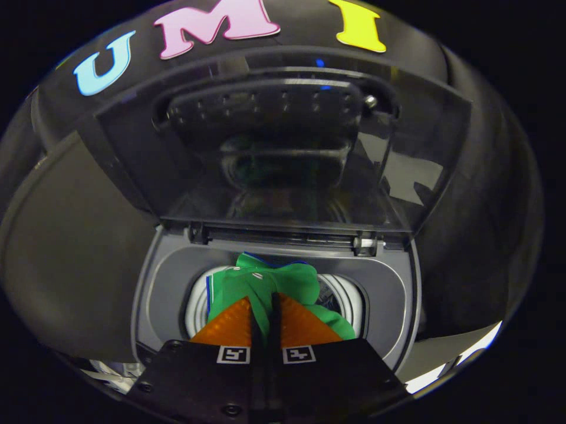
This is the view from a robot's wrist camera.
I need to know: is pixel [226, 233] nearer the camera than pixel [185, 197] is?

no

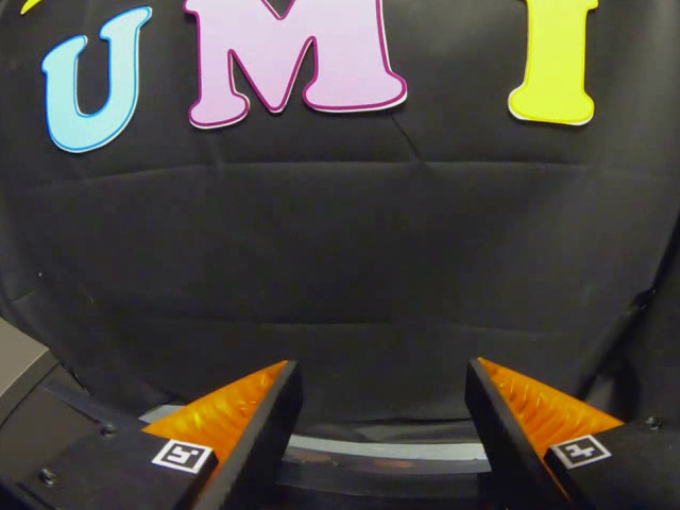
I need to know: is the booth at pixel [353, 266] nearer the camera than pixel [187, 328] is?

yes

